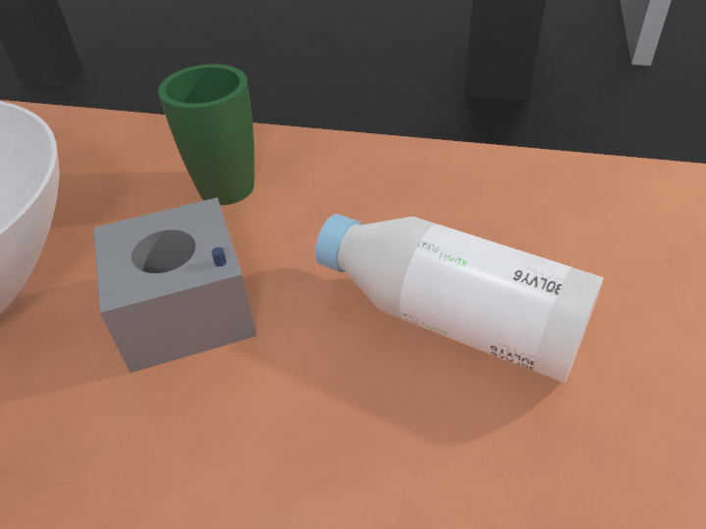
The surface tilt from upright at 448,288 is 41°.
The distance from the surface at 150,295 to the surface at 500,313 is 16 cm.
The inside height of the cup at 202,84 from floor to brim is 7 cm.
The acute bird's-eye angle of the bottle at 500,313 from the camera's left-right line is 30°.
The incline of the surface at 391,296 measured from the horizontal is 81°.
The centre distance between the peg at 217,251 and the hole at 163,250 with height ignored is 3 cm.
